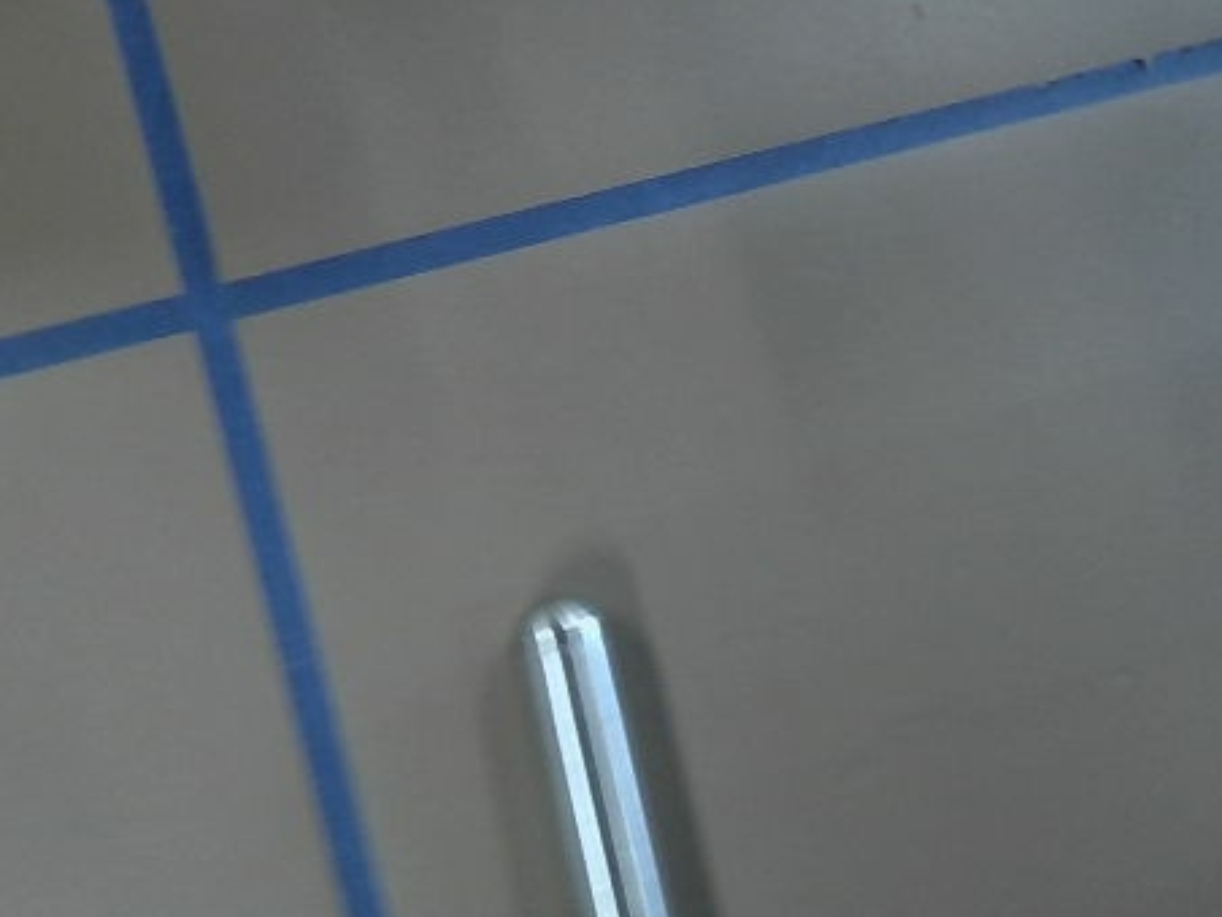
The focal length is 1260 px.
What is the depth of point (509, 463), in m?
0.325
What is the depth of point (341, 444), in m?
0.320
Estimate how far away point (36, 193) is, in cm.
31.5
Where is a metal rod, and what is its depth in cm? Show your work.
Position in the image: (582, 718)
Opposite edges: (585, 894), (662, 877)
Size in the image = √((662 - 585)² + (894 - 877)²) = 79 px
Real size ≈ 1.9 cm
Depth = focal length · real size / size in the image = 1260 · 1.9 / 79 = 30.3 cm
